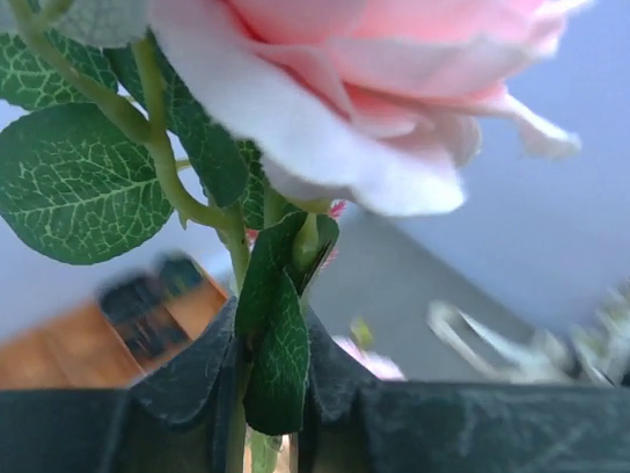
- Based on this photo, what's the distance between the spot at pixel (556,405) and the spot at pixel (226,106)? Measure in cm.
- ~5.6cm
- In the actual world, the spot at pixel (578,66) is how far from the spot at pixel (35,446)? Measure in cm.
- ~76.7cm
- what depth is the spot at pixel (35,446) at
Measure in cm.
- ~3.0cm
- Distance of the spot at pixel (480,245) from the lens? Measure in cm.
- ~88.4cm
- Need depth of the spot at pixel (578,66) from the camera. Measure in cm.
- ~67.2cm
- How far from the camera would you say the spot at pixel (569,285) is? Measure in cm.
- ~77.9cm
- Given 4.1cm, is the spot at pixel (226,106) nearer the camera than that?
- no
